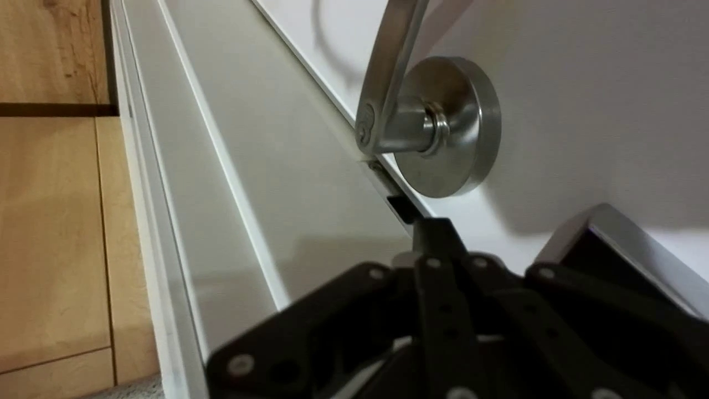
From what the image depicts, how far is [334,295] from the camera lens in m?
0.11

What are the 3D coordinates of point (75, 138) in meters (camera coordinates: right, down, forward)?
(-0.641, -0.140, 0.923)

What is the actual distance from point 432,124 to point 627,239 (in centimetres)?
11.8

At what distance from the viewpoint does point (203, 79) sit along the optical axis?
35.3 centimetres

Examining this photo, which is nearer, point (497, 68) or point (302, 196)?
point (497, 68)

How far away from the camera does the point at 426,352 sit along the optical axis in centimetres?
8.1

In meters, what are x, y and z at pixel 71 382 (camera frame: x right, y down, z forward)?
(-0.392, 0.249, 0.556)

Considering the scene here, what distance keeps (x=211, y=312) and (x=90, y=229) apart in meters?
0.69

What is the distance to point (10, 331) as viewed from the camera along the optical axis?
1.895 ft

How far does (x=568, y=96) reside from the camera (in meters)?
0.20

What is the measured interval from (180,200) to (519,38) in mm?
215

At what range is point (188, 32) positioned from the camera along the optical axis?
1.378 ft

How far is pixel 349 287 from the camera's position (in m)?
0.11

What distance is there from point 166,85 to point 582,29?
31.4 centimetres

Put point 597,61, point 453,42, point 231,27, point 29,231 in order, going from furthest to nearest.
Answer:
point 29,231
point 231,27
point 453,42
point 597,61

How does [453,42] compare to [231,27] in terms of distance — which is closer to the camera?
[453,42]

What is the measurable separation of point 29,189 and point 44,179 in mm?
37

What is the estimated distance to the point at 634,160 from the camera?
0.18 meters

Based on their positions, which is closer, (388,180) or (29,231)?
(388,180)

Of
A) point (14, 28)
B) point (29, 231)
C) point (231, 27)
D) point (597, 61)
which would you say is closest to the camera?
point (597, 61)

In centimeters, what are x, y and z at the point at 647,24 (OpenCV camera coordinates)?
(11.8, -7.2, 16.6)

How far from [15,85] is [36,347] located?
724 mm

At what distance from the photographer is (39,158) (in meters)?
0.85
